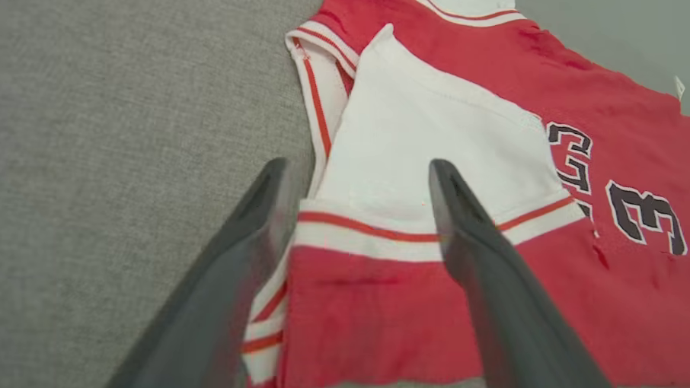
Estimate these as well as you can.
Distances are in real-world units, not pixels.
- Judging from the image, how far is point (11, 209) from point (524, 208)?
- Somewhere around 210 millimeters.
- Point (11, 209) further away than point (330, 150)?
- No.
- i need the depth for point (524, 208)
- The camera is 188 millimeters from point (524, 208).
